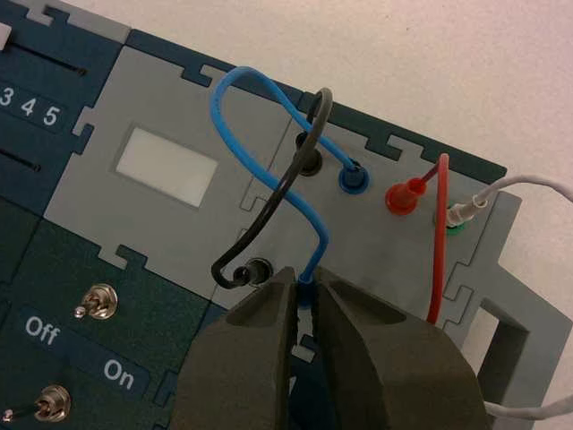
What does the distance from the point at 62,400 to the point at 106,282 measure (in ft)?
0.198

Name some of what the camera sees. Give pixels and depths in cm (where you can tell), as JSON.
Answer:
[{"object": "blue wire", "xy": [234, 144]}, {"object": "far-row blue socket", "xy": [353, 180], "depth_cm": 17.5}]

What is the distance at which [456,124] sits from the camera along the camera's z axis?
0.866ft

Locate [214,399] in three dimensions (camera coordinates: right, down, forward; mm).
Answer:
(-13, 33, 68)

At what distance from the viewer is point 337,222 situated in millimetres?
179

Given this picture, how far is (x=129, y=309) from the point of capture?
0.186m

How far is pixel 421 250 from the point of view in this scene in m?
0.173

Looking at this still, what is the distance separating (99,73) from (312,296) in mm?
164

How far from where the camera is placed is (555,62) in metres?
0.260

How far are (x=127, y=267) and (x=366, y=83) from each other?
7.94 inches

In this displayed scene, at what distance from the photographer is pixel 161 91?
196mm

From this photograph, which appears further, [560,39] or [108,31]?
[560,39]

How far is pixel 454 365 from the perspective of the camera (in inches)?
2.84

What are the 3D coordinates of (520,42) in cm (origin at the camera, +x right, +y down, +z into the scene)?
(16.4, -12.1, 26.4)

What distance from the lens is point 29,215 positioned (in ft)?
0.648

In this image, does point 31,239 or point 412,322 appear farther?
point 31,239

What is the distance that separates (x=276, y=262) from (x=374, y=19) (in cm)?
20.5

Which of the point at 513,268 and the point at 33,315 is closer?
the point at 33,315
